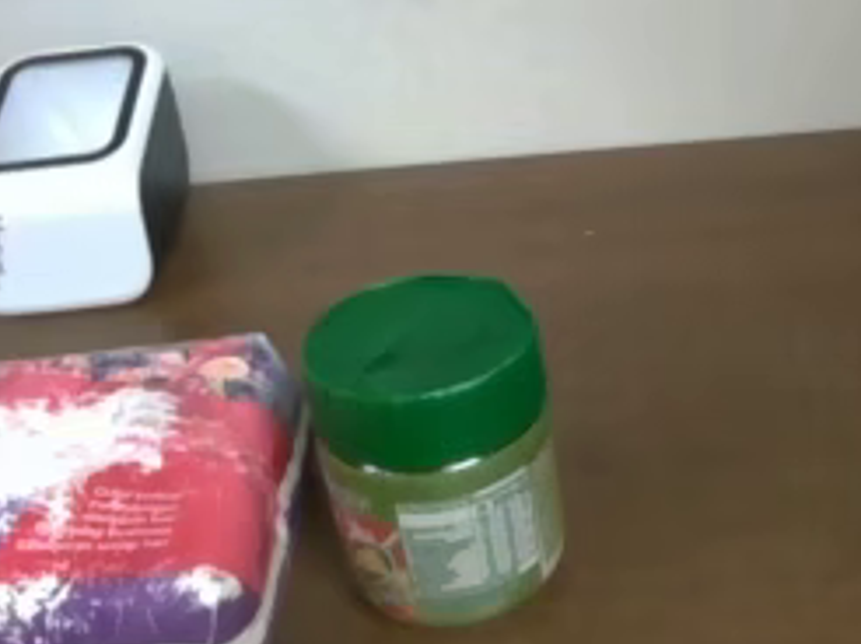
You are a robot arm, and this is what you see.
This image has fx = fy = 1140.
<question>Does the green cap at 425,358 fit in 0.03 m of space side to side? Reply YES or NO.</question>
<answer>NO</answer>
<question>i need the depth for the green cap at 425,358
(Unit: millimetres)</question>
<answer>305</answer>
